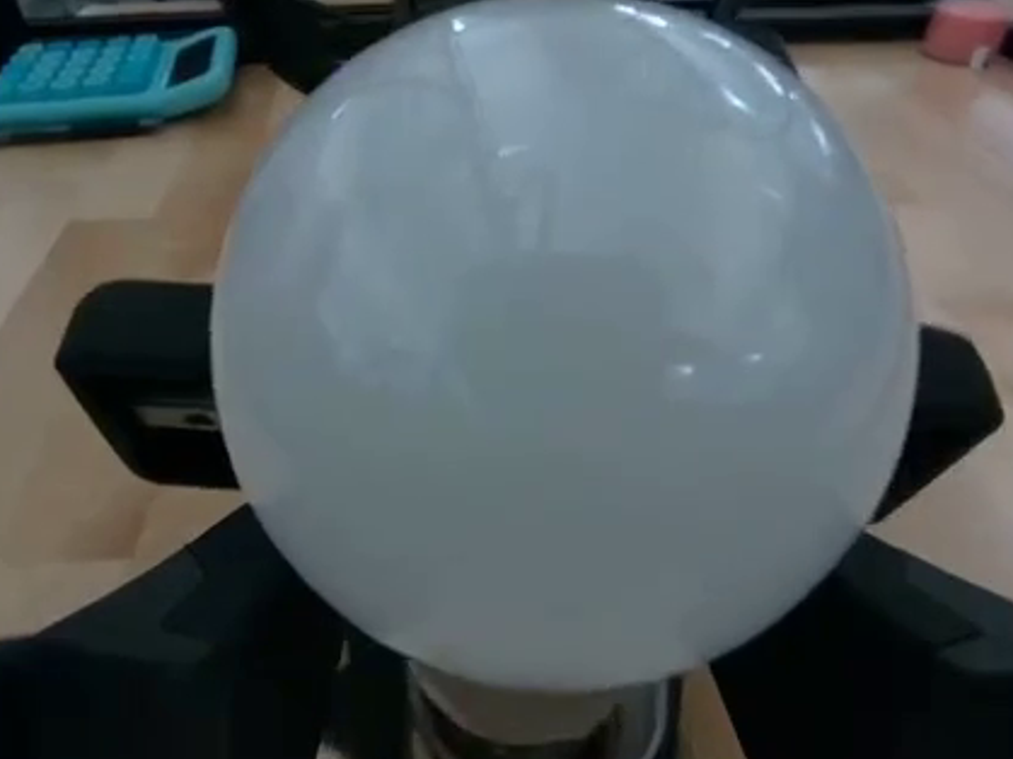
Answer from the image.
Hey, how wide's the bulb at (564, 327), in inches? 2.4
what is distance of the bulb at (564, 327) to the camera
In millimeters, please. 59
